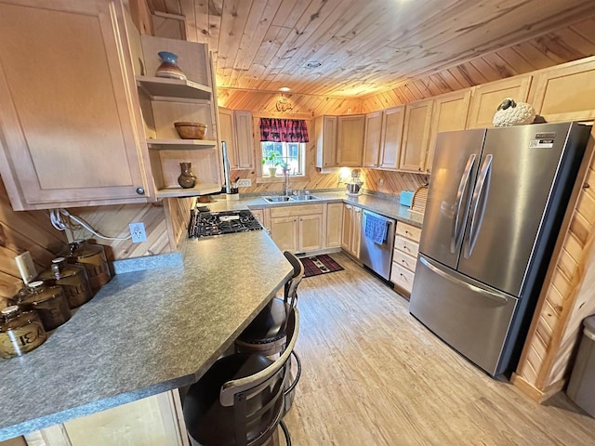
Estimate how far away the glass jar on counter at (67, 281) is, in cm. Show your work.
Edge pixels: (51, 260), (91, 298)
Physical span: about 24.6 cm
Span in pixels = sqrt((91 - 51)^2 + (298 - 260)^2) = 55 px
Focal length: about 250 px
Depth = focal length * physical span / span in pixels = 250 * 24.6 / 55 = 111.8 cm
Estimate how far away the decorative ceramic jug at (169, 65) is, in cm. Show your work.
Edge pixels: (155, 75), (185, 75)
Physical span: about 15.2 cm
Span in pixels = 185 - 155 = 30 px
Depth = focal length * physical span / span in pixels = 250 * 15.2 / 30 = 126.7 cm
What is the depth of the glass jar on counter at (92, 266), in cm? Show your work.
Edge pixels: (74, 241), (108, 282)
Physical span: about 27.4 cm
Span in pixels = sqrt((108 - 74)^2 + (282 - 241)^2) = 53 px
Depth = focal length * physical span / span in pixels = 250 * 27.4 / 53 = 129.2 cm
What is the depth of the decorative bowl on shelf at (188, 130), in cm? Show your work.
Edge pixels: (174, 127), (206, 128)
Physical span: about 18.0 cm
Span in pixels = sqrt((206 - 174)^2 + (128 - 127)^2) = 32 px
Depth = focal length * physical span / span in pixels = 250 * 18.0 / 32 = 140.6 cm
